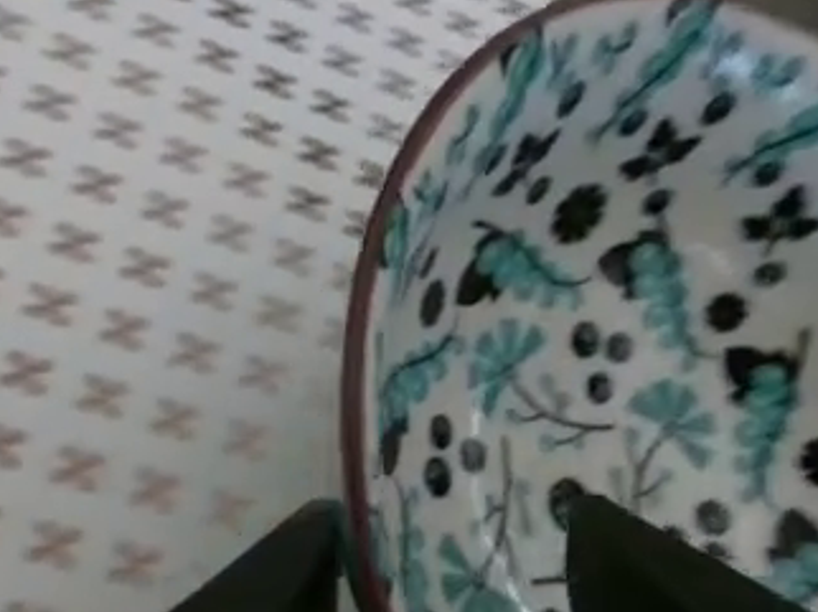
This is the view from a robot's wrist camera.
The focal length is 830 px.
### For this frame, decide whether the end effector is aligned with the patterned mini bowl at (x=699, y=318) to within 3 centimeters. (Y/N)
N

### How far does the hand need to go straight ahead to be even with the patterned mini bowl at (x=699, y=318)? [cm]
6.6 centimeters

